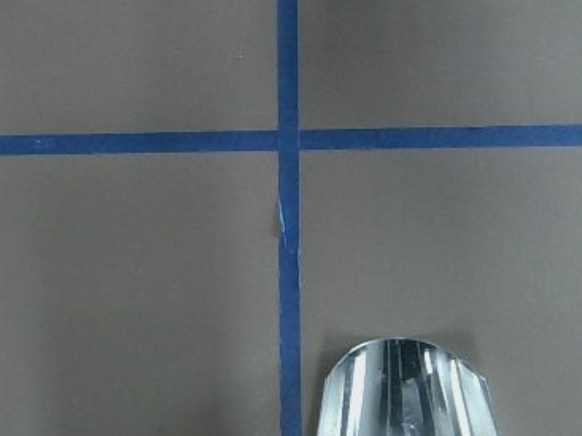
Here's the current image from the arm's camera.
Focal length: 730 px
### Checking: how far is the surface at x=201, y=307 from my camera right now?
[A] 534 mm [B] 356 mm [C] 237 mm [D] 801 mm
B

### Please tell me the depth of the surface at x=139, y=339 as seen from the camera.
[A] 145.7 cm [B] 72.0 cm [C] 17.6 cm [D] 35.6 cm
D

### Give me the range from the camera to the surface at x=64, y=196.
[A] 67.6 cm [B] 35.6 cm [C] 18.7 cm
B

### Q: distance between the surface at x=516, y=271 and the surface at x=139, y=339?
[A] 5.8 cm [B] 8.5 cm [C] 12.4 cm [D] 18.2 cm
D

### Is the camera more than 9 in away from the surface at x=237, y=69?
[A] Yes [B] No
A

